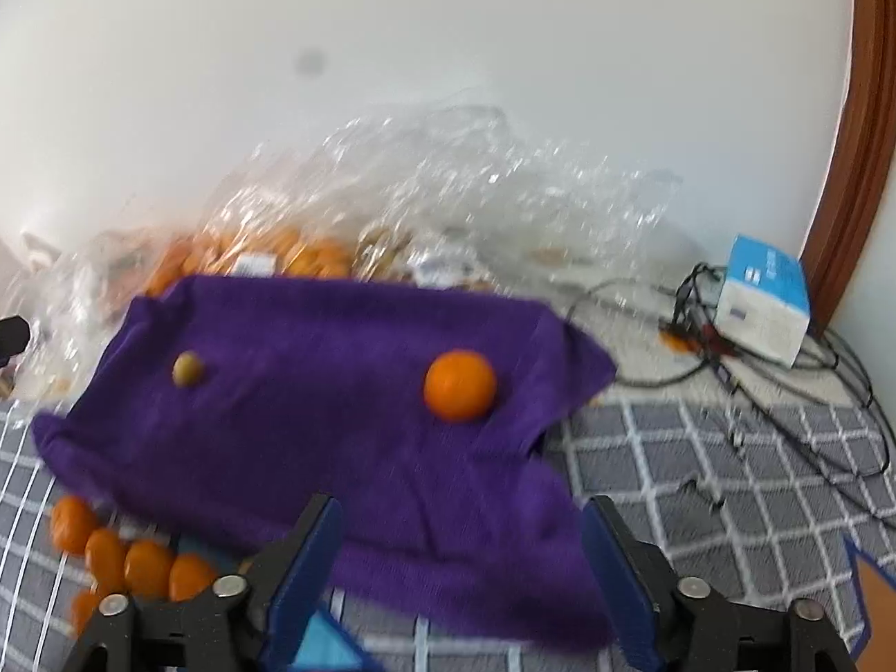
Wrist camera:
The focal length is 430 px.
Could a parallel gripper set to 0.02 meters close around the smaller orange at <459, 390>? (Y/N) N
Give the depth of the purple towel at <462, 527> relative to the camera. Approx. 0.211 meters
